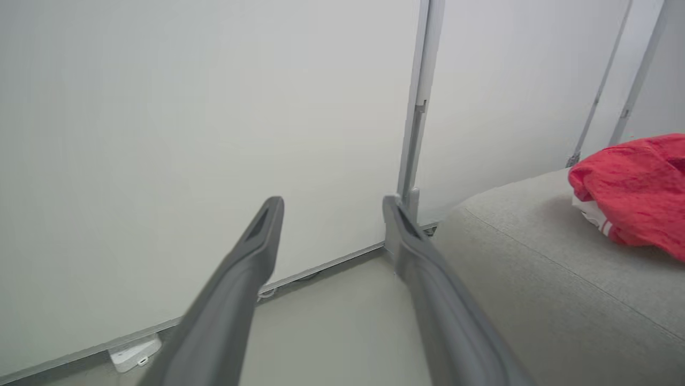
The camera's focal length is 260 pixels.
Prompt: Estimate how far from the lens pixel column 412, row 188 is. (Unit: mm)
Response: around 814 mm

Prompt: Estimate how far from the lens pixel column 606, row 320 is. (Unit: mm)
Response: around 311 mm

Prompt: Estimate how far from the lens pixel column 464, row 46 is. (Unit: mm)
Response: around 694 mm

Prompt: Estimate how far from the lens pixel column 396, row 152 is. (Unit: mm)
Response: around 716 mm

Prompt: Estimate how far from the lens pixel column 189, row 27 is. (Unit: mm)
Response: around 397 mm

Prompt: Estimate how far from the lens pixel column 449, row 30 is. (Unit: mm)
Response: around 646 mm

